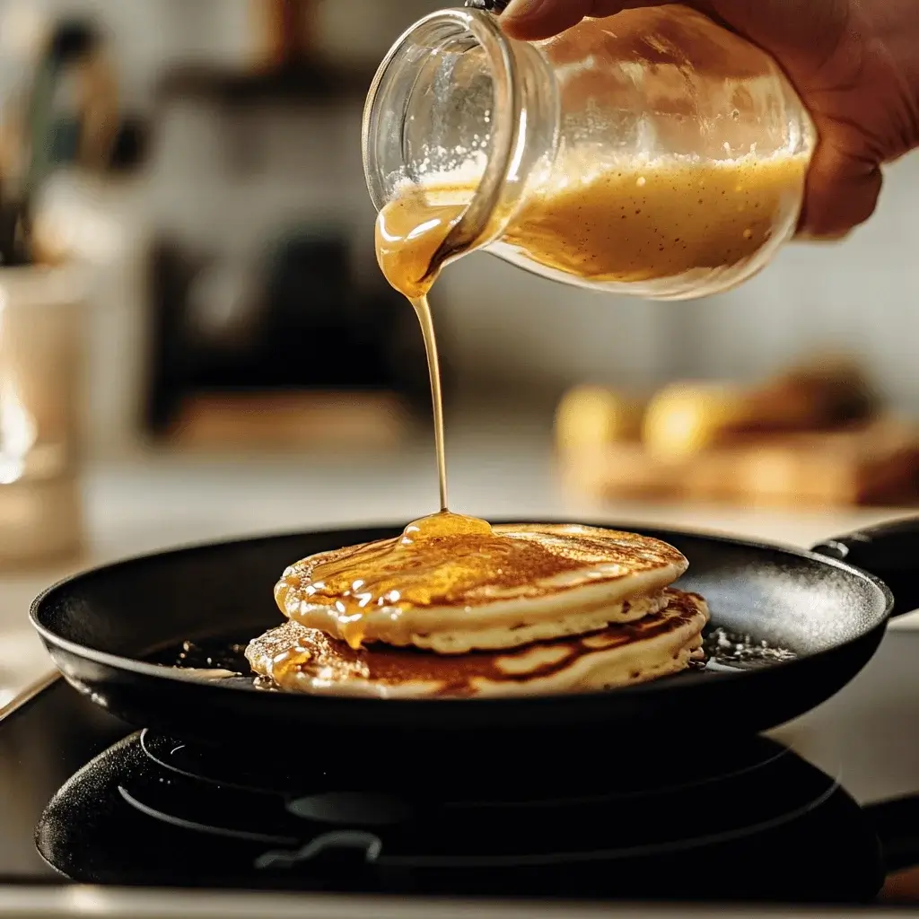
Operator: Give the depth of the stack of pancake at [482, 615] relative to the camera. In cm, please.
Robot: approx. 56.1 centimetres
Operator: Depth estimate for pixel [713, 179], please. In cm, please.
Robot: approx. 62.9 centimetres
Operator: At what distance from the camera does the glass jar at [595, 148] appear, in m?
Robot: approx. 0.611 metres
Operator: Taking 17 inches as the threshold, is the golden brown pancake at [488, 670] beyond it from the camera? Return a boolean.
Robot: true
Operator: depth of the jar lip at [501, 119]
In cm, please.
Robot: approx. 56.0 centimetres
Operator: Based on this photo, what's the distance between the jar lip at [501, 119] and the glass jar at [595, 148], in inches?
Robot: approx. 2.3 inches
